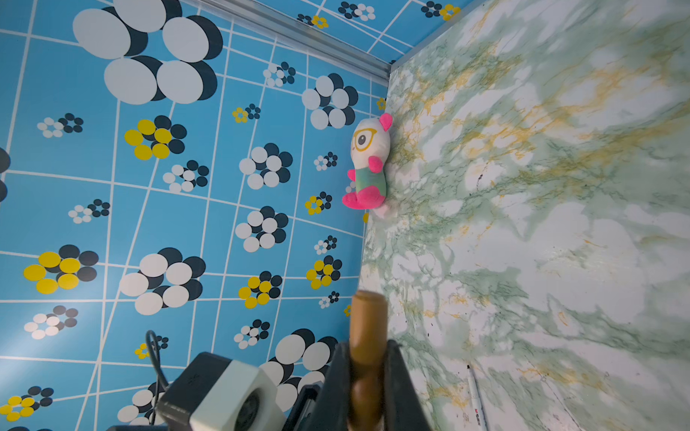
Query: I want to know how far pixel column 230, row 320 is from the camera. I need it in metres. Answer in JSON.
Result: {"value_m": 0.625}
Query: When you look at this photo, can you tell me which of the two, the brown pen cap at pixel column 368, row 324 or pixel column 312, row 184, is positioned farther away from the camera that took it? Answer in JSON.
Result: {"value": "pixel column 312, row 184"}
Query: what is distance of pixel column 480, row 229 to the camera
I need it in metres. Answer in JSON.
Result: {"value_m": 0.323}
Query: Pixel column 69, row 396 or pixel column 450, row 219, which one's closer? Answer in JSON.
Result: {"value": "pixel column 450, row 219"}
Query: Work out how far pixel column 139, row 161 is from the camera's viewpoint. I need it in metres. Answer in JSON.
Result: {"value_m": 0.526}
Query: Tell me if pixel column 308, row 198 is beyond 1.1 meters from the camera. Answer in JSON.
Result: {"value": false}
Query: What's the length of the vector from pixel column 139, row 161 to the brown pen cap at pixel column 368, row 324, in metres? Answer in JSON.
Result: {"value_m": 0.622}
